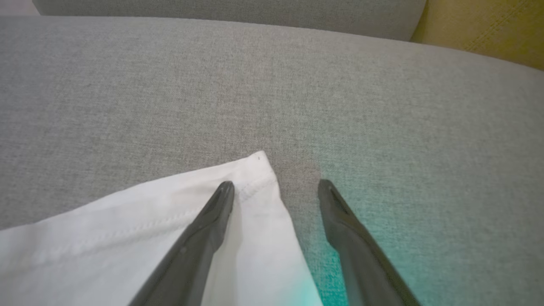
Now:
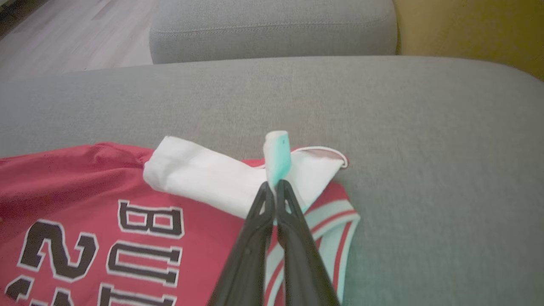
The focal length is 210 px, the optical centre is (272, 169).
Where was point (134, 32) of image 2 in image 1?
out of view
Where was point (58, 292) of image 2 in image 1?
out of view
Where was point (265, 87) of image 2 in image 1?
[239, 108]
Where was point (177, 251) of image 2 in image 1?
out of view
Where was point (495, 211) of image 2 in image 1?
out of view
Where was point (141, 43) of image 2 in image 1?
out of view
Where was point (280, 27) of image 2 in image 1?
out of view
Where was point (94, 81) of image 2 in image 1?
out of view
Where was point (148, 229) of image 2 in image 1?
out of view
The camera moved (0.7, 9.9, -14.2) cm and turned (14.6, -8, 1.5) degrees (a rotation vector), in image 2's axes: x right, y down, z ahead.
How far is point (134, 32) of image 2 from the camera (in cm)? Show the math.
Match in image 1: out of view, so can't triangulate
Estimated depth ≈ 119.4 cm
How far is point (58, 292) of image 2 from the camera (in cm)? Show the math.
Match in image 1: out of view, so can't triangulate
Estimated depth ≈ 15.3 cm
